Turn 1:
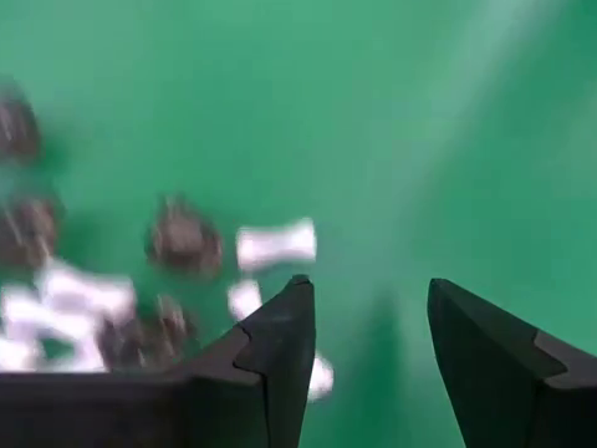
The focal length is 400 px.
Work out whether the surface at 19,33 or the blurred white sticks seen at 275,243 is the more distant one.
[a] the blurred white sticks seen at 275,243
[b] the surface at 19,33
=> [b]
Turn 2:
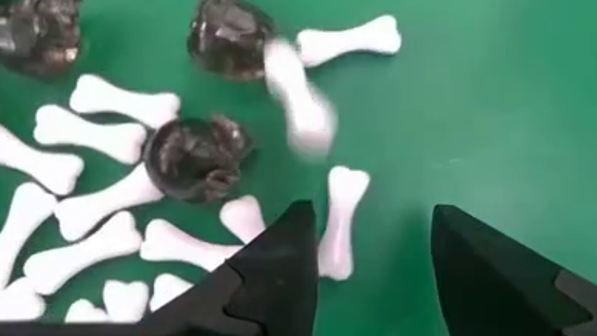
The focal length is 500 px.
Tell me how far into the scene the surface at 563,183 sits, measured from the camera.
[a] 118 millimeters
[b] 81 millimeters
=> [a]
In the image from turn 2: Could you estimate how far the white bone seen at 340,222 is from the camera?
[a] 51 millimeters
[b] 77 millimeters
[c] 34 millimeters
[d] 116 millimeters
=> [d]
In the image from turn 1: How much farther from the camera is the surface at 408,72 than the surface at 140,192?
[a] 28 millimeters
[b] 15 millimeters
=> [a]
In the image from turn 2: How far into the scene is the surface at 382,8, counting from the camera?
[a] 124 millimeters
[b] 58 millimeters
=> [a]
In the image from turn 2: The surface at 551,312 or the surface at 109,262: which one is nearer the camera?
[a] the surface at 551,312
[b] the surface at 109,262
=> [a]
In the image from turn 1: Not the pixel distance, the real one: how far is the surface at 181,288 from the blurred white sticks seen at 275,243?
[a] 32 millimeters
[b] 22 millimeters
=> [a]
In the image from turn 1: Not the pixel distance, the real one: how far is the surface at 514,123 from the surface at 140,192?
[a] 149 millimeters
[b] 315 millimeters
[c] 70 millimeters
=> [a]
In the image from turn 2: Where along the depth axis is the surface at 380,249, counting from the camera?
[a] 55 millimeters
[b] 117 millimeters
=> [b]
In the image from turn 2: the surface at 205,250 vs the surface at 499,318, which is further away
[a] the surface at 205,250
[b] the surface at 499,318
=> [a]
